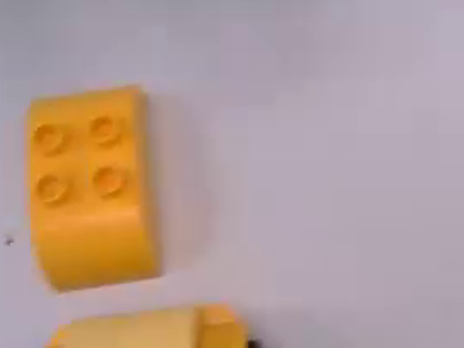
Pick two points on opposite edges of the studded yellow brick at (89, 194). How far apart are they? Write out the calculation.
Physical size: about 5.7 cm
Edges: (82, 94), (97, 284)
Apparent size = sqrt((97 - 82)^2 + (284 - 94)^2) = 191 px
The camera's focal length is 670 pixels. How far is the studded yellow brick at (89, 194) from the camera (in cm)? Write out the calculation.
Distance from the camera = focal length * physical size / apparent size = 670 * 5.7 / 191 = 20.0 cm
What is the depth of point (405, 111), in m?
0.219
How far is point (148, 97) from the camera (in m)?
0.220
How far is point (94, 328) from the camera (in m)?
0.164
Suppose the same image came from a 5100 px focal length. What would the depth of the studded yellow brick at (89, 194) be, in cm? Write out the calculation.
Distance from the camera = focal length * physical size / apparent size = 5100 * 5.7 / 191 = 152.2 cm
